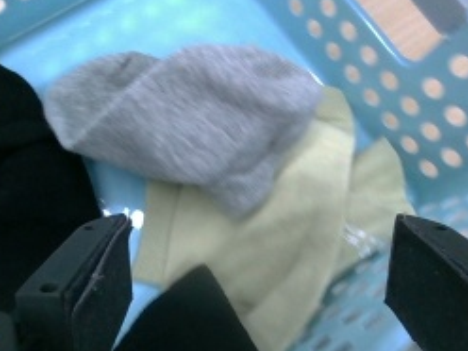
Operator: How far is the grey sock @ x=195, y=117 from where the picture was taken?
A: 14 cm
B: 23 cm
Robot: A
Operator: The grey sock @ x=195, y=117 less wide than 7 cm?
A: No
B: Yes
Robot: B
